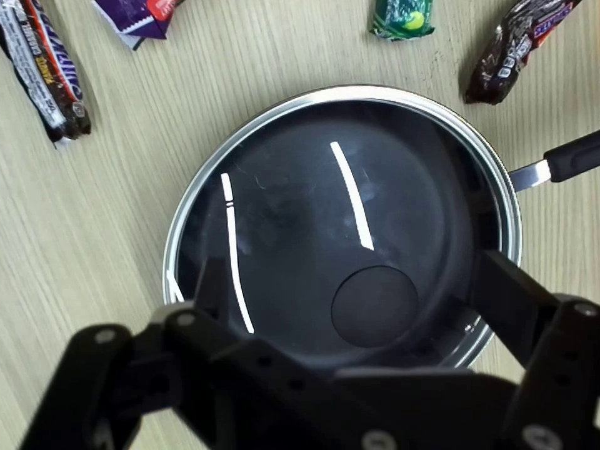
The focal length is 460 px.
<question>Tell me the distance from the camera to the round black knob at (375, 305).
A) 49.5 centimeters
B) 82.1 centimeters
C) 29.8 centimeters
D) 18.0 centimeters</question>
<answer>C</answer>
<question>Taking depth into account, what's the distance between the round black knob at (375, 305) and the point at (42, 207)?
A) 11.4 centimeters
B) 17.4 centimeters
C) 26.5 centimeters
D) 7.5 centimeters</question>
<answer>C</answer>
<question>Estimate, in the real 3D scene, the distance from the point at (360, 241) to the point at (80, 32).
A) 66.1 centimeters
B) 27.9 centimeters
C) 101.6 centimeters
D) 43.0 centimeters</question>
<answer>B</answer>
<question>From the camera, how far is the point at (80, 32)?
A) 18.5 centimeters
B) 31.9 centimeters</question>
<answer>B</answer>
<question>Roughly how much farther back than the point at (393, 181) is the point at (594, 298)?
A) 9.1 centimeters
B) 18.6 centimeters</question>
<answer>A</answer>
